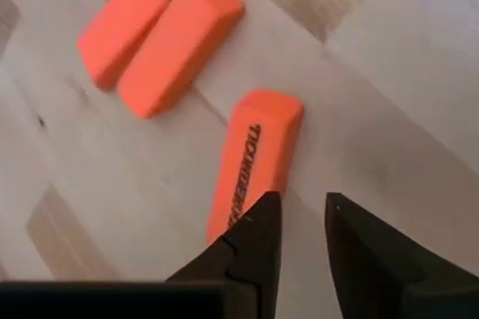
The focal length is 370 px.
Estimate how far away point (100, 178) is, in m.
0.170
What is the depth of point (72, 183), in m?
0.180
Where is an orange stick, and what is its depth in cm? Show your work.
Pixel: (205, 10)
Opposite edges: (154, 29), (203, 64)
Span in the image = √((203 - 154)² + (64 - 29)²) = 60 px
Physical span ≈ 2.2 cm
Distance from the camera = focal length · physical span / span in the image = 370 · 2.2 / 60 = 13.6 cm
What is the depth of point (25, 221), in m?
0.200
